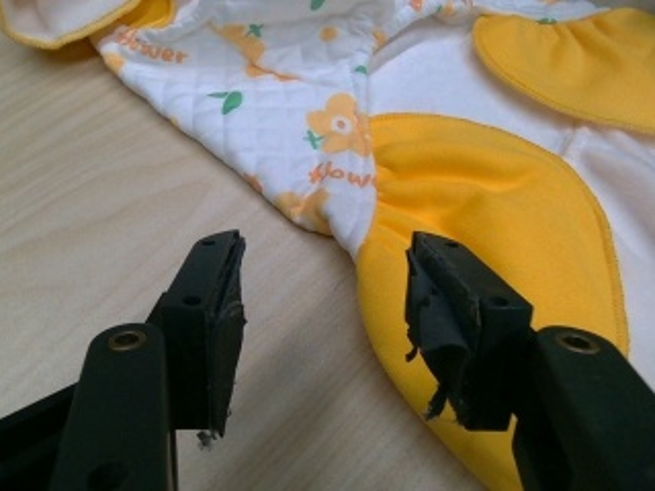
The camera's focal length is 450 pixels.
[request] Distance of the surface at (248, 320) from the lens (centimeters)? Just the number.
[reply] 13.4
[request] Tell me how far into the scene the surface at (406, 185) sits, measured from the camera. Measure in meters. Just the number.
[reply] 0.157
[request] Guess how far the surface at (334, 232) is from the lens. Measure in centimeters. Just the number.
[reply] 14.6
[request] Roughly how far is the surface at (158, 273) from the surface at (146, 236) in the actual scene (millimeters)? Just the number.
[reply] 15
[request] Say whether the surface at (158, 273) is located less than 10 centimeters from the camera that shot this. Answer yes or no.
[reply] no
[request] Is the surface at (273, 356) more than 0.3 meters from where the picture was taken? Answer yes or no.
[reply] no
